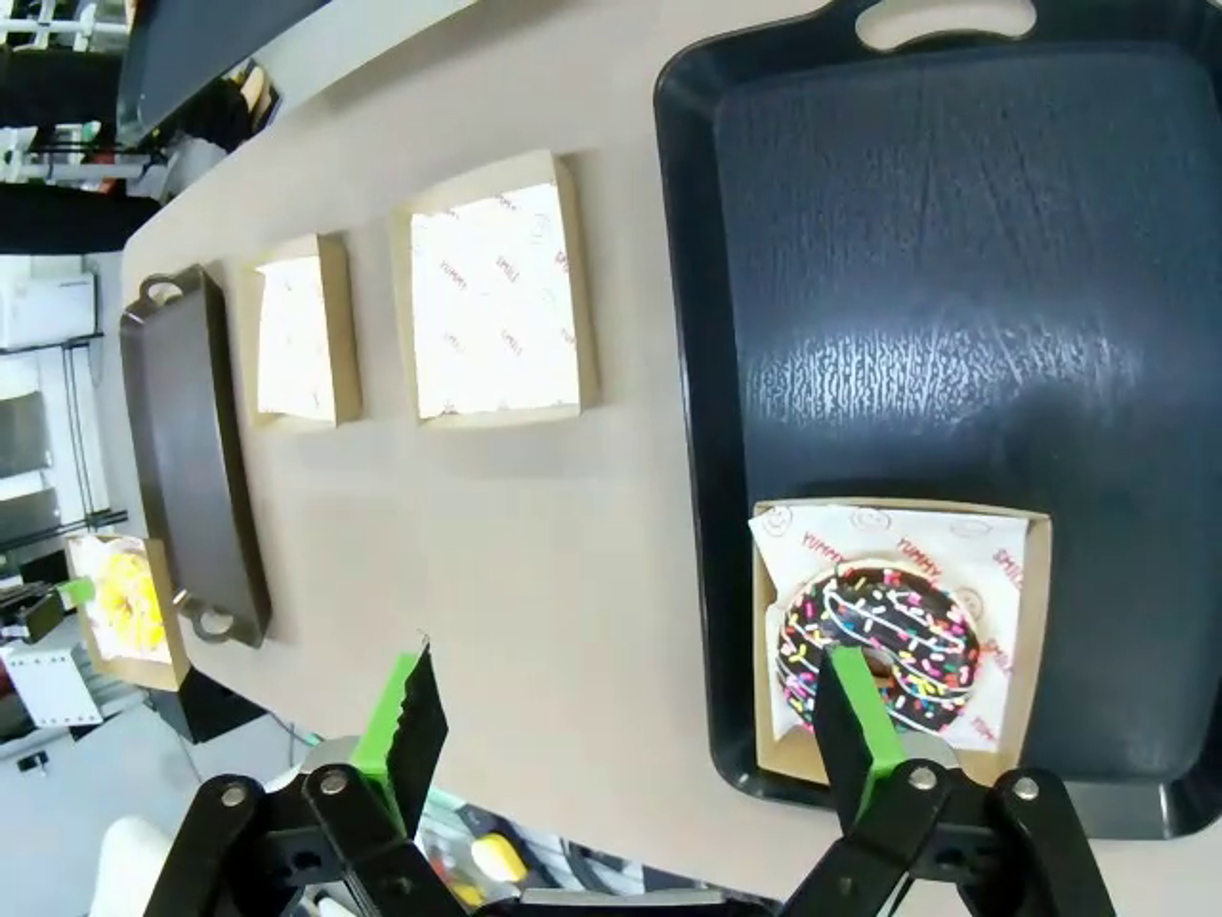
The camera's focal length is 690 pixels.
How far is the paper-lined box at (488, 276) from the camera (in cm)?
41.8
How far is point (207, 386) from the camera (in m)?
0.622
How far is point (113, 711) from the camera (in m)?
1.388
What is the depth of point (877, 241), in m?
0.284
